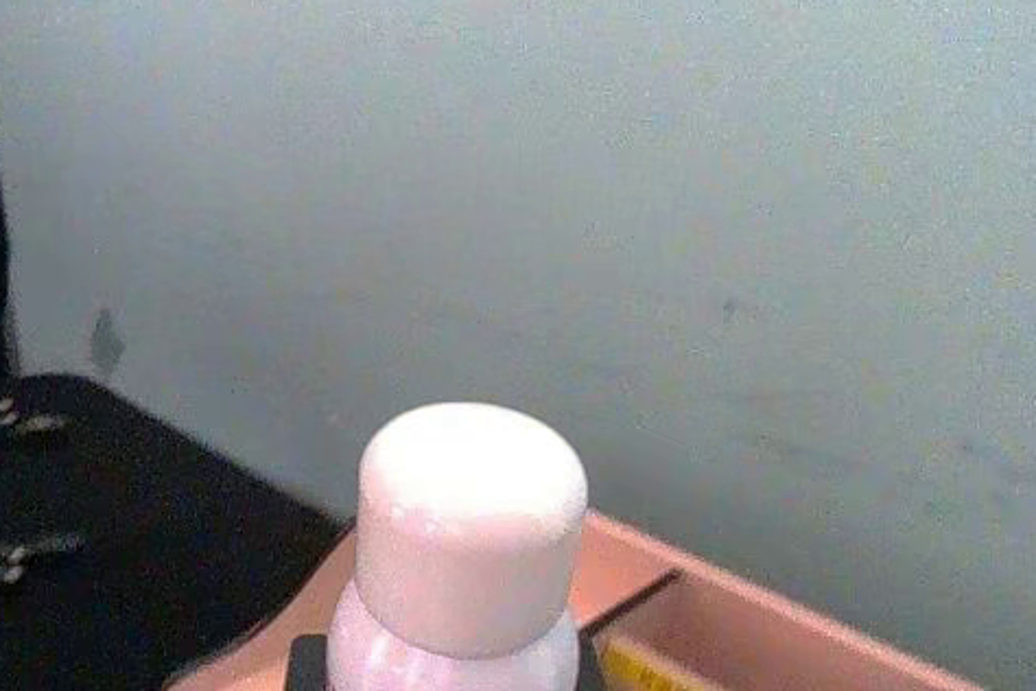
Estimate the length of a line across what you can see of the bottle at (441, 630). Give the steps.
True size ≈ 3.7 cm
Opposite edges: (333, 625), (576, 638)
Size in the image = sqrt((576 - 333)^2 + (638 - 625)^2) = 243 px
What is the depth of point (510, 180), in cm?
46.9
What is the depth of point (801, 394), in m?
0.386
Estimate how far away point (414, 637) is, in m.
0.118
